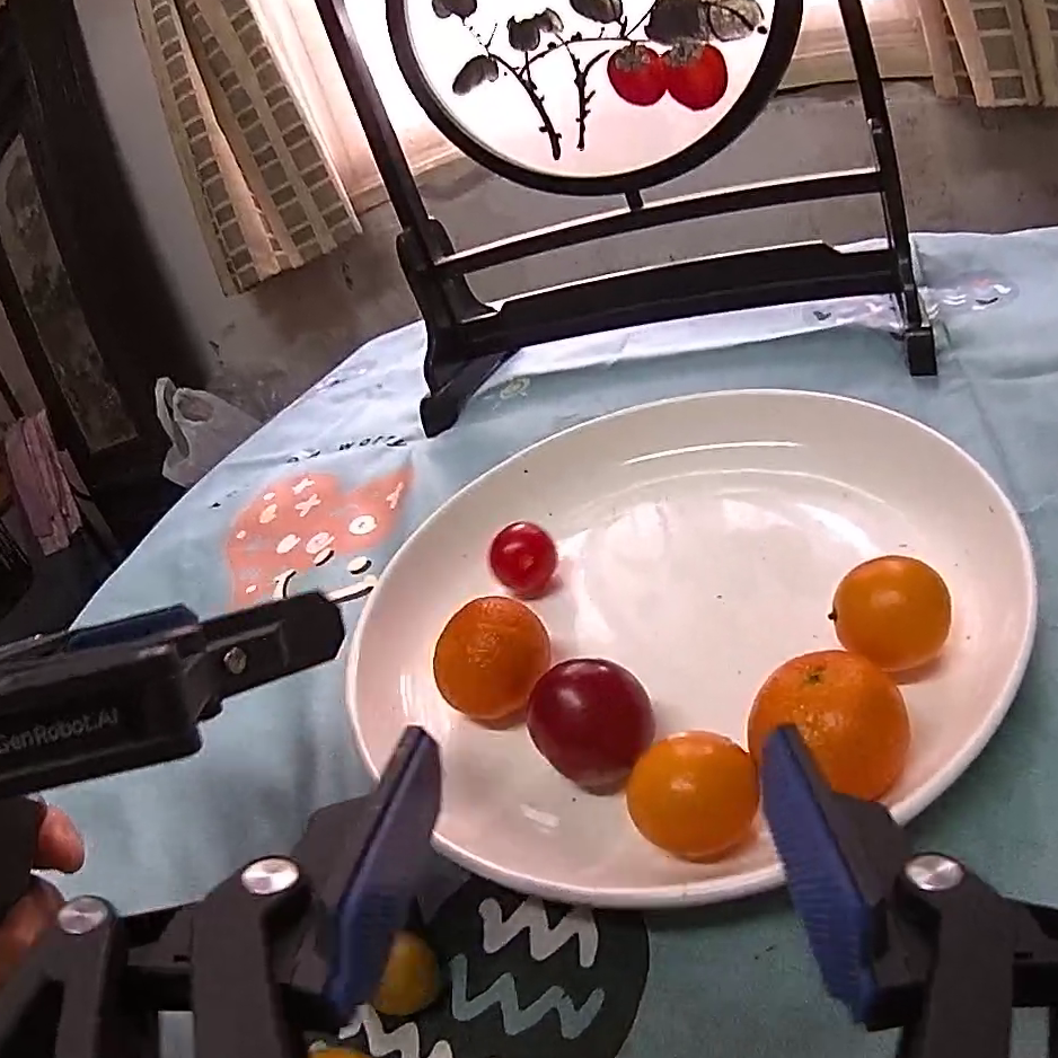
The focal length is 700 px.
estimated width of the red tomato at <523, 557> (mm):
30
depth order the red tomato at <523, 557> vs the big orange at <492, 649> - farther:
red tomato
